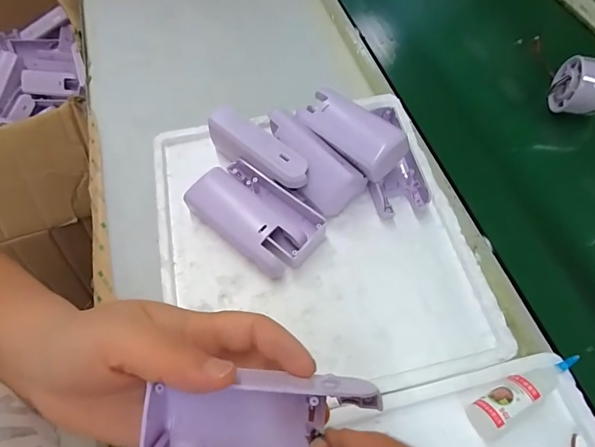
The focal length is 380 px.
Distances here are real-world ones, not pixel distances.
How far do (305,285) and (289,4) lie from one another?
1.436 ft

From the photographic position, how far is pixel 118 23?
50.7 cm

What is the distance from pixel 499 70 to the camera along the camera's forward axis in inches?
19.13

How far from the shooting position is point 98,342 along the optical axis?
0.17 meters

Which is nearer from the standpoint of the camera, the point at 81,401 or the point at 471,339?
the point at 81,401

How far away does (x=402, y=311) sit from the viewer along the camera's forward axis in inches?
11.87

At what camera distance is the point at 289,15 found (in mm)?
549

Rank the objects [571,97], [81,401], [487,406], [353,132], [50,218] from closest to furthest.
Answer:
[81,401] → [487,406] → [353,132] → [571,97] → [50,218]

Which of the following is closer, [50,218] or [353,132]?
[353,132]

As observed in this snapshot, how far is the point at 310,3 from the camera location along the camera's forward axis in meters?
0.55

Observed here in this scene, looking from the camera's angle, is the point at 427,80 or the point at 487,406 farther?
the point at 427,80

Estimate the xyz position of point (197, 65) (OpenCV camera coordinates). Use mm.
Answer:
(-135, -213, 516)

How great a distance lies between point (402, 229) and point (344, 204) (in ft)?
0.18

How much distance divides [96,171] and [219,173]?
0.494 ft

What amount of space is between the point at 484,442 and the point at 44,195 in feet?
1.70

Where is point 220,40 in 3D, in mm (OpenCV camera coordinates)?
(-107, -253, 529)

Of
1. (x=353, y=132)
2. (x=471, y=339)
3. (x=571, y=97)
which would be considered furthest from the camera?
(x=571, y=97)

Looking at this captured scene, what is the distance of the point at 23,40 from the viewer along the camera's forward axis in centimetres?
76.5

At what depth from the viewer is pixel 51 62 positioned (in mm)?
727

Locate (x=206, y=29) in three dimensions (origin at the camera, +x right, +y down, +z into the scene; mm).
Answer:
(-125, -267, 526)

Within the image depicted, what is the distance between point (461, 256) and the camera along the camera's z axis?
320 mm

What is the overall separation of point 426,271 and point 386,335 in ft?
0.21

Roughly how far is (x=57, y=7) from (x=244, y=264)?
0.80 metres
